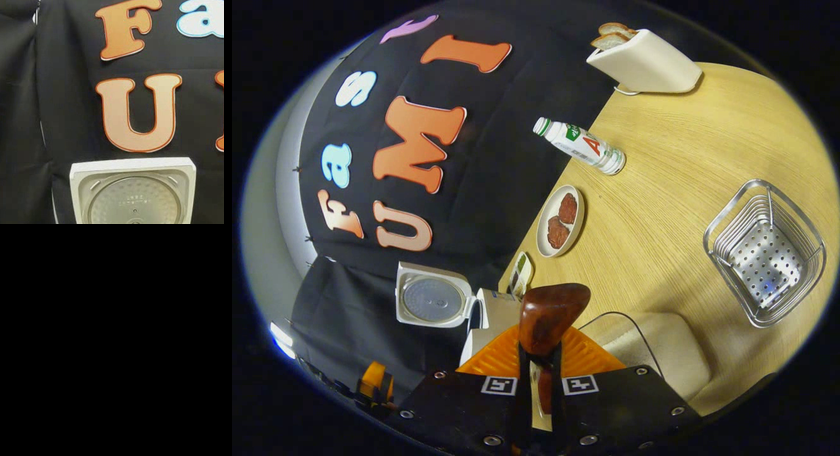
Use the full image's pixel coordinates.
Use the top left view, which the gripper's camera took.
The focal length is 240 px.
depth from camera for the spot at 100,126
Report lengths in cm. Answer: It's 94.9 cm away.
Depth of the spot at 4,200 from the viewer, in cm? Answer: The depth is 71.4 cm.
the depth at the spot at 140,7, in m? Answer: That's 0.895 m.
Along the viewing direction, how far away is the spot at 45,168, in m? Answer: I'd estimate 0.959 m.
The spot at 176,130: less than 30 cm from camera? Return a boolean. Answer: False
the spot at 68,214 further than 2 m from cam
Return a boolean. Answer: False
